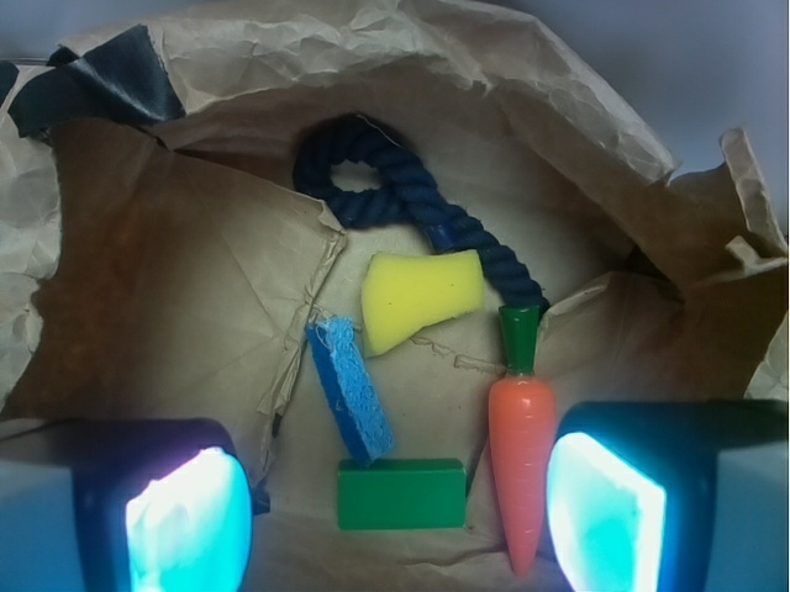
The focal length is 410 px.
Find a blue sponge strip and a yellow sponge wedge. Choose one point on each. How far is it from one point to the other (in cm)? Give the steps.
Blue sponge strip: at (351, 389), depth ≈ 17.5 cm
Yellow sponge wedge: at (417, 299), depth ≈ 17.4 cm
Gap in the image plane ≈ 4.8 cm
Depth gap = 17.5 − 17.4 = 0.1 cm
Total distance = √(gap in the image plane² + depth gap²) = √(4.8² + 0.1²) = 4.8 cm
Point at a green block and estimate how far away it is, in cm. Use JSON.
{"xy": [403, 495], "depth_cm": 18.9}
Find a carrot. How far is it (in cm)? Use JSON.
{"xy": [521, 464], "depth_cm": 17.3}
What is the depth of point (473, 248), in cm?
18.5
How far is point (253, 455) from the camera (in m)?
0.195
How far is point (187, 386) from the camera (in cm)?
19.7
